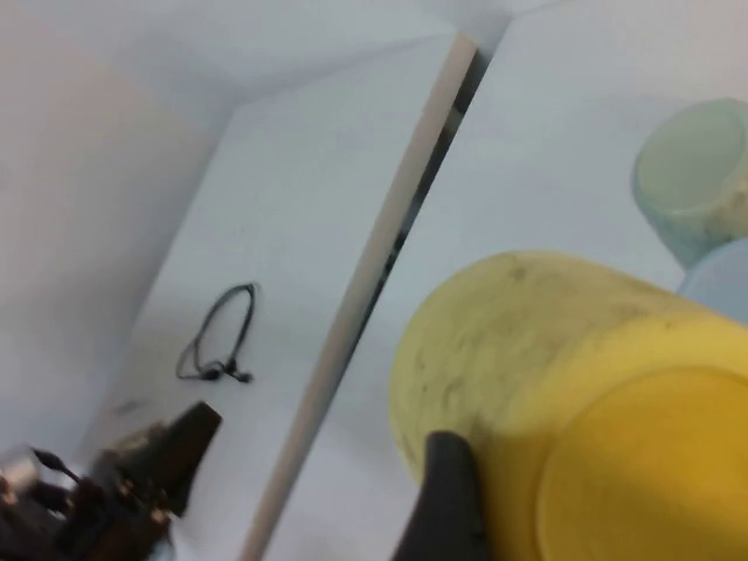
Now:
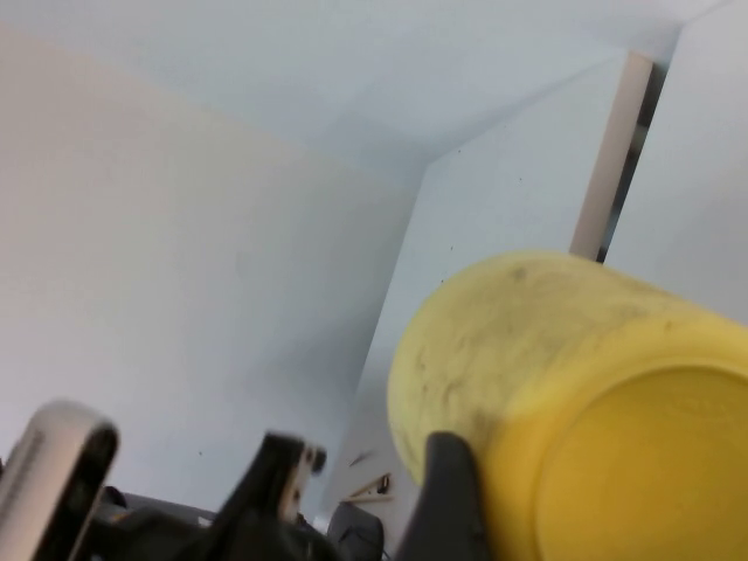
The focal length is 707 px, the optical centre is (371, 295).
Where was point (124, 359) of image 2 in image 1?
out of view
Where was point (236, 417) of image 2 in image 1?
out of view
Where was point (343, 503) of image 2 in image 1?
[105, 451]
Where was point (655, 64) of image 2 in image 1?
[478, 51]
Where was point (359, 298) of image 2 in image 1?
[145, 241]
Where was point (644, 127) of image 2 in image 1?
[459, 112]
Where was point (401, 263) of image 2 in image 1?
[199, 209]
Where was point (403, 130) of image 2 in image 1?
[220, 69]
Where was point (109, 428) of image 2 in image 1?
moved
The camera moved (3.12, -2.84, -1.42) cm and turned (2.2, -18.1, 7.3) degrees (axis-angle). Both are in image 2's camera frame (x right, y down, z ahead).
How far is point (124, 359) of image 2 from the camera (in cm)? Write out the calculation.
Match in image 1: out of view, so can't triangulate
Depth ≈ 133.7 cm
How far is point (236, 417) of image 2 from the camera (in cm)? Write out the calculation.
Match in image 1: out of view, so can't triangulate
Depth ≈ 141.7 cm
